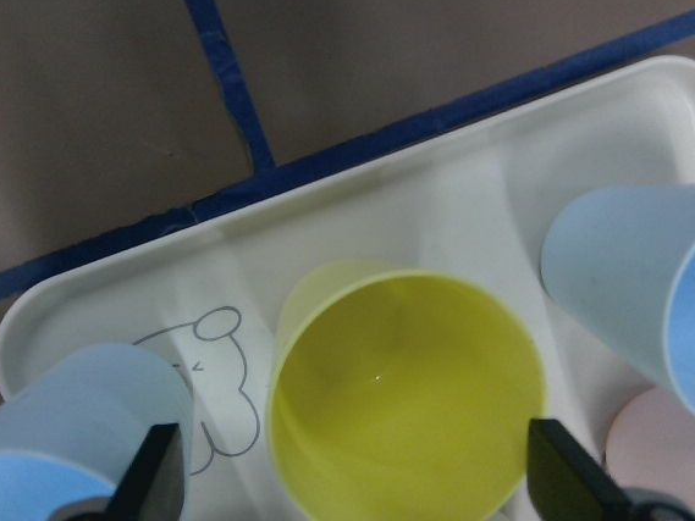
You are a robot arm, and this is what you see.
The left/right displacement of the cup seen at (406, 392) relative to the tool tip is 2.4 cm right.
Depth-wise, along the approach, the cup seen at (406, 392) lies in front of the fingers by 5.1 cm.
